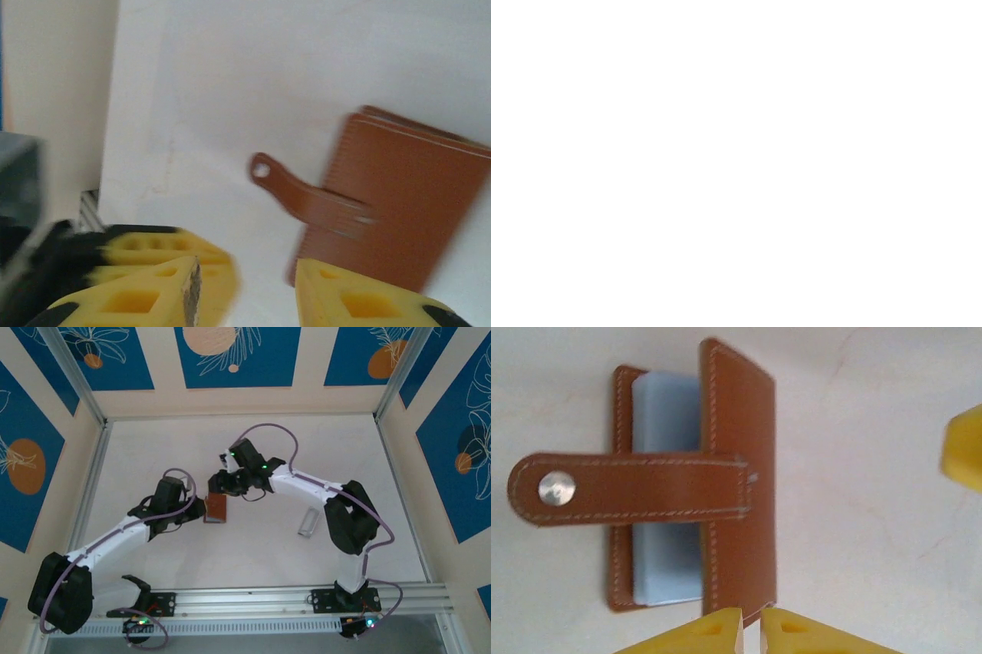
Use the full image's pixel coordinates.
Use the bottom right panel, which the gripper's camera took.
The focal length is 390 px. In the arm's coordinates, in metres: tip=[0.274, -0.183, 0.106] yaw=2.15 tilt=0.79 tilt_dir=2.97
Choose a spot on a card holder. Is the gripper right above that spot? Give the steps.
Card holder: pixel (740, 442)
Where the gripper would land: (642, 585)
Gap right in the image ≈ 0.026 m
Gap up in the image ≈ 0.055 m
Image right, in the arm's axes = (cos(yaw), sin(yaw)) = (cos(2.15), sin(2.15)) = (-0.547, 0.837)
Image up, in the arm's axes = (-sin(yaw), cos(yaw)) = (-0.837, -0.547)
Move = gap right * image right + gap up * image up = 0.026 * (-0.547, 0.837) + 0.055 * (-0.837, -0.547) = (-0.060, -0.008) m
New position = tip + move = (0.274, -0.183) + (-0.060, -0.008) = (0.214, -0.191) m
Distance to move = sqrt((-0.060)^2 + (-0.008)^2) = 0.061 m
Lined up (within 0.02 m)? 0.061 >= 0.02, so no
